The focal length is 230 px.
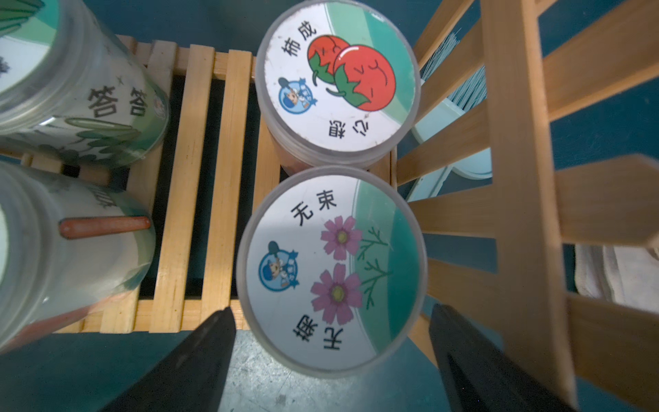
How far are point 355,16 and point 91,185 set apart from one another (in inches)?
7.16

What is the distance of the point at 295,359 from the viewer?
8.8 centimetres

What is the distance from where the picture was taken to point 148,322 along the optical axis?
0.545ft

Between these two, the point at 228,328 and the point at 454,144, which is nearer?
the point at 228,328

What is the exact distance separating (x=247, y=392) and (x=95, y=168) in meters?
0.197

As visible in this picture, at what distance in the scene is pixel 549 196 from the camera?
7.3cm

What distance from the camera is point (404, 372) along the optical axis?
20.2cm

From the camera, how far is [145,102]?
15.8cm

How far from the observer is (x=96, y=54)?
0.390ft

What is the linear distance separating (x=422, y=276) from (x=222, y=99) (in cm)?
20.7

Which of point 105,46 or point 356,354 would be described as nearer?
point 356,354

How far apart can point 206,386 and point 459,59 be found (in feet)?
0.586

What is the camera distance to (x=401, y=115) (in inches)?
4.60

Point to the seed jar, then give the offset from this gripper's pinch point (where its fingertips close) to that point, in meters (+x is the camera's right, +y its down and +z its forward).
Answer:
(331, 271), offset (0.000, -0.020, 0.002)

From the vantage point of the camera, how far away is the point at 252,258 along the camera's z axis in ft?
0.313

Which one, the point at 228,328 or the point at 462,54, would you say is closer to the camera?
the point at 228,328

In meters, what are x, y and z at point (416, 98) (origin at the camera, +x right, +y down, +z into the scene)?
(0.045, -0.046, 0.119)

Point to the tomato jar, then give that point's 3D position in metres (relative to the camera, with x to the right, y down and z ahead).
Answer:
[336,76], at (0.004, -0.054, 0.116)

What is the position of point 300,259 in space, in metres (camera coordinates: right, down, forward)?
(-0.012, 0.025, 0.097)
